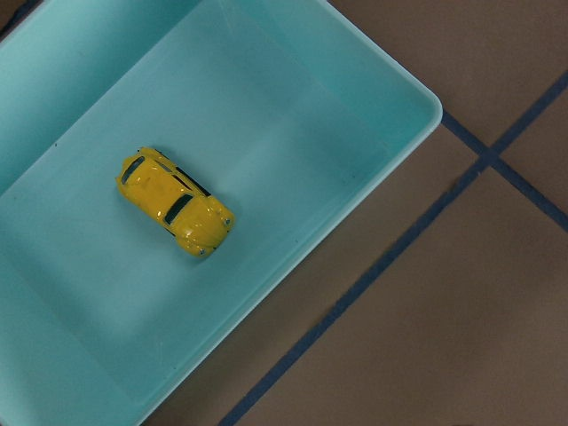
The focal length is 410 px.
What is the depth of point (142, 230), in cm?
35.4
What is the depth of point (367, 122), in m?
0.342
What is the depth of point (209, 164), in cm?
35.6
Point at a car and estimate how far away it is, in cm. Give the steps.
Position in the image: (151, 181)
Edge pixels: (126, 158), (221, 242)
Size in pixels = √((221 − 126)² + (242 − 158)²) = 127 px
Actual size ≈ 10.4 cm
Depth = focal length × actual size / size in pixels = 410 × 10.4 / 127 = 33.6 cm
